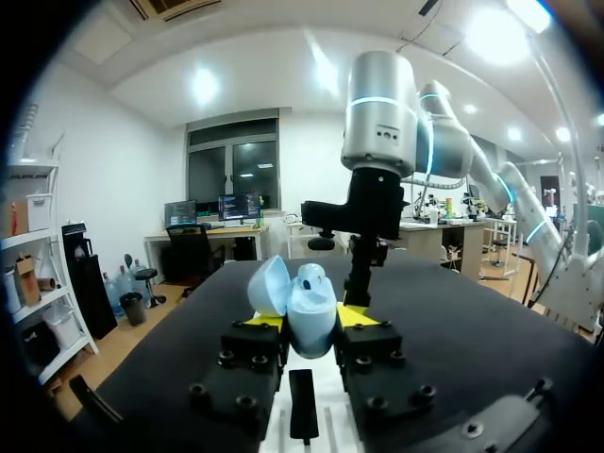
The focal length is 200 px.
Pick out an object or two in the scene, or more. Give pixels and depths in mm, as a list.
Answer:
- lid (269, 283): 91 mm
- light blue earbud case (311, 317): 86 mm

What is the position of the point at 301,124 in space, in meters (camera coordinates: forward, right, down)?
(2.686, -0.141, -1.604)

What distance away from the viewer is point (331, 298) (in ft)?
0.304

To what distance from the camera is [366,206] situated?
0.208 metres

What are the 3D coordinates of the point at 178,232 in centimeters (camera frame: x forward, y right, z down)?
(156.3, -123.5, 1.9)

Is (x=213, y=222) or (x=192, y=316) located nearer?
(x=192, y=316)

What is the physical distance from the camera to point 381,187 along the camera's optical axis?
0.204 meters

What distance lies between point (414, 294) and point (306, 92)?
272.4 cm

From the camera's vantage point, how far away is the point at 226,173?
280.5 centimetres

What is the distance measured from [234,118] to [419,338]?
334.2 centimetres

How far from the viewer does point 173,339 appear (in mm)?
217

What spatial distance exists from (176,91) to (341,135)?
7.836 feet

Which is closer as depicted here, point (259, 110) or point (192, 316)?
point (192, 316)

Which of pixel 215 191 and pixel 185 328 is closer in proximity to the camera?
pixel 185 328

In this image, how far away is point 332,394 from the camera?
14.2 cm

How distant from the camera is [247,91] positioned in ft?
6.488

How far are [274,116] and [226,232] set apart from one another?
1927 millimetres

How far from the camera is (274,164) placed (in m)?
2.830
